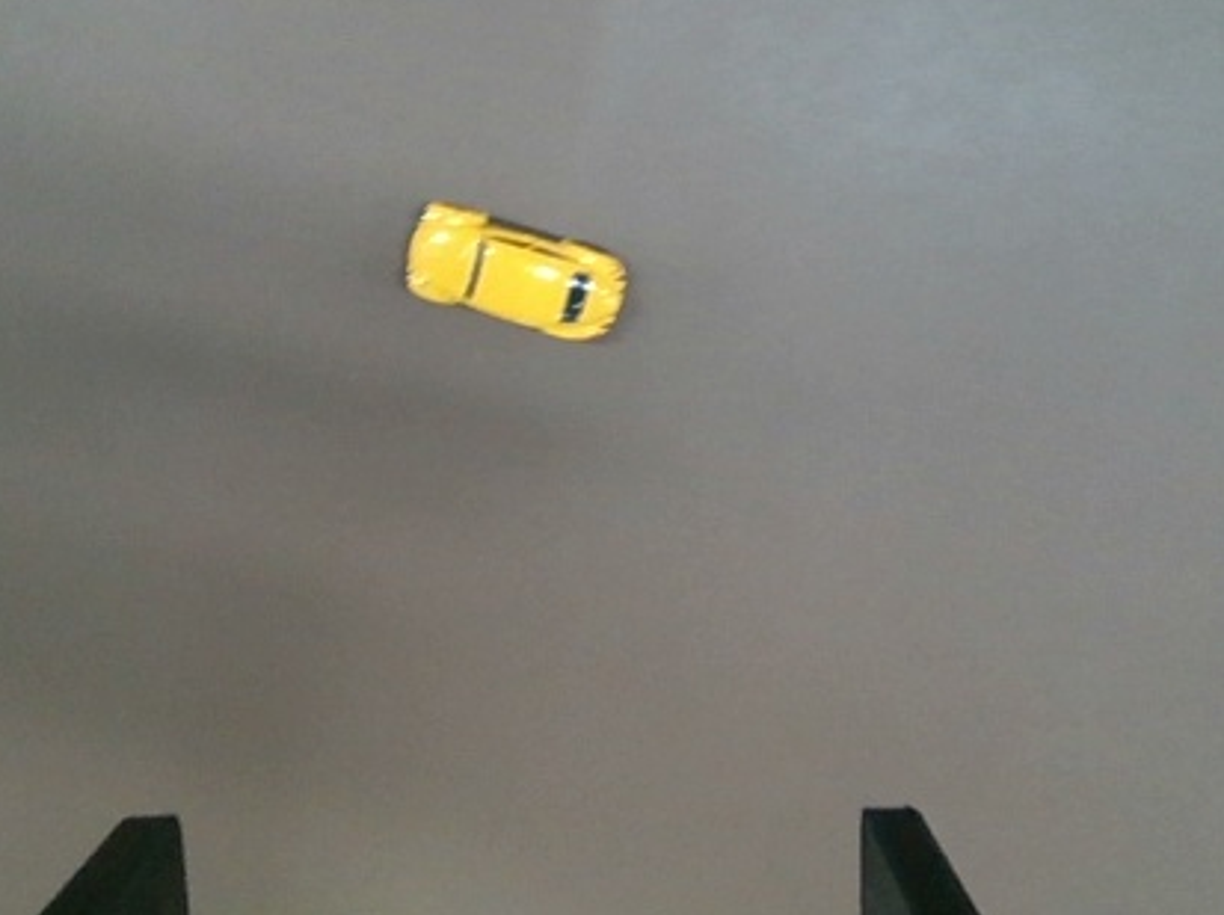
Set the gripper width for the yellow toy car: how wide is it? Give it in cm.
4.6
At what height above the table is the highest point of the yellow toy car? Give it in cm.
4.0
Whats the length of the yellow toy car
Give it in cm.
10.4
